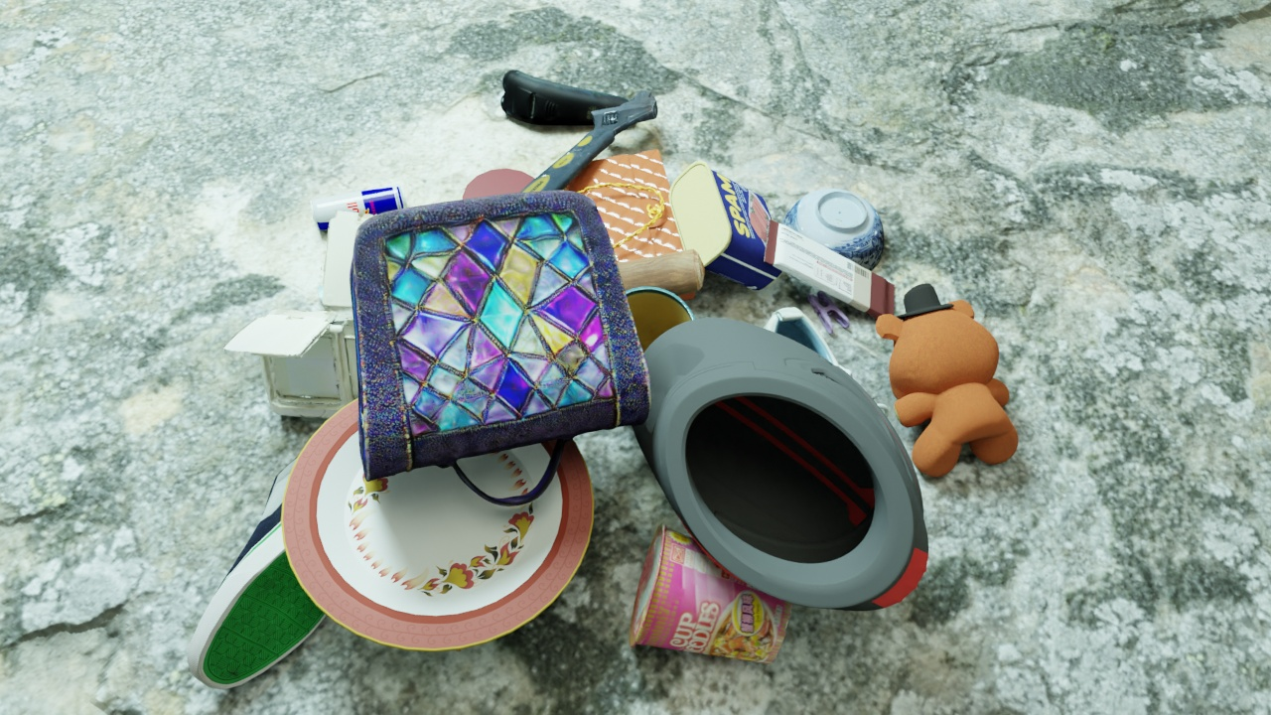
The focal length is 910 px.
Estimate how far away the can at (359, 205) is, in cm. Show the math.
Opposite edges: (313, 218), (402, 191)
True size ≈ 9.6 cm
Apparent size = √((402 - 313)² + (218 - 191)²) = 93 px
Depth = focal length × true size / apparent size = 910 × 9.6 / 93 = 93.9 cm
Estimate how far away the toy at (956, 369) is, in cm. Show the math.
Opposite edges: (914, 286), (956, 464)
True size ≈ 16.8 cm
Apparent size = √((956 - 914)² + (464 - 286)²) = 183 px
Depth = focal length × true size / apparent size = 910 × 16.8 / 183 = 83.5 cm
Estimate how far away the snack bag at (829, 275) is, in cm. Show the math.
Opposite edges: (767, 239), (894, 307)
True size ≈ 14.3 cm
Apparent size = √((894 - 767)² + (307 - 239)²) = 144 px
Depth = focal length × true size / apparent size = 910 × 14.3 / 144 = 90.4 cm
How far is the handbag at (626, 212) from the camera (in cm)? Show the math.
Opposite edges: (612, 156), (637, 260)
True size ≈ 11.0 cm
Apparent size = √((637 - 612)² + (260 - 156)²) = 107 px
Depth = focal length × true size / apparent size = 910 × 11.0 / 107 = 93.6 cm
